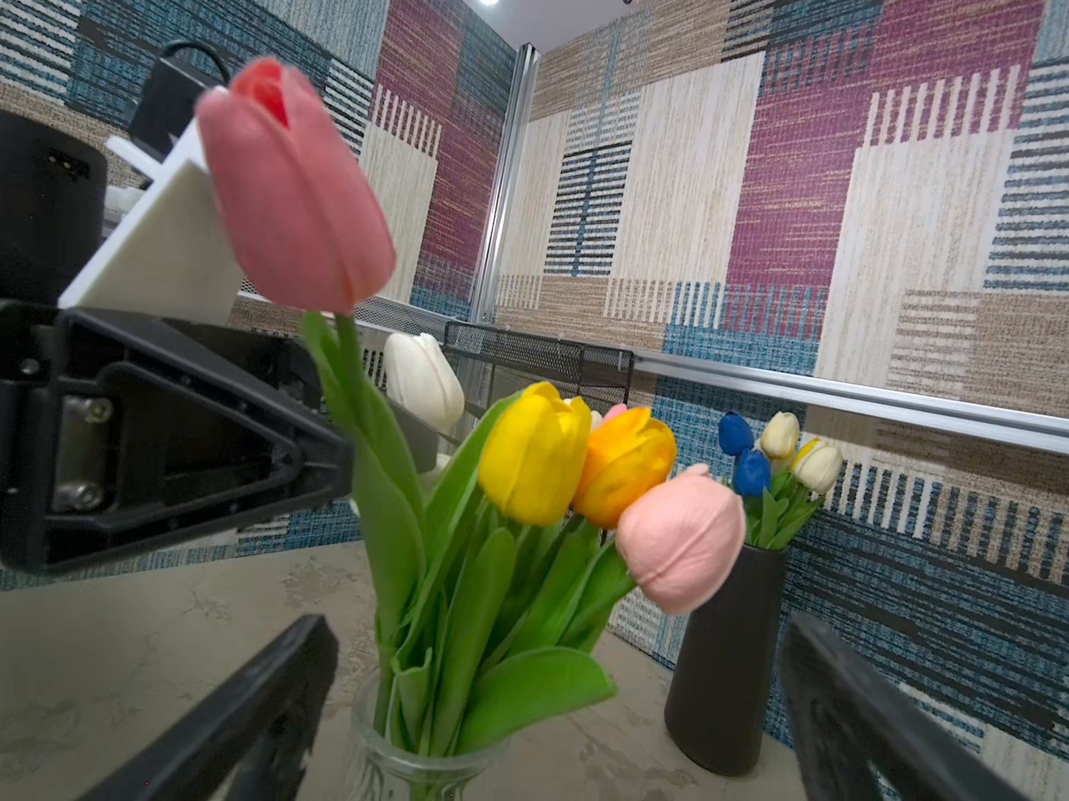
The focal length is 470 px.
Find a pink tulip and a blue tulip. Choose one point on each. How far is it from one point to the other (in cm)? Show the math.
Pink tulip: at (681, 529), depth ≈ 14.8 cm
Blue tulip: at (736, 434), depth ≈ 47.6 cm
Offset in the image plane ≈ 14.4 cm
Depth offset = 47.6 - 14.8 = 32.8 cm
Distance = √(offset in the image plane² + depth offset²) = √(14.4² + 32.8²) = 35.8 cm
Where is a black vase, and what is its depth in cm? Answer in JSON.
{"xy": [727, 653], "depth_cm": 46.4}
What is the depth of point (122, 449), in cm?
12.1
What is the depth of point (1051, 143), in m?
0.46
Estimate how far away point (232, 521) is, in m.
0.12
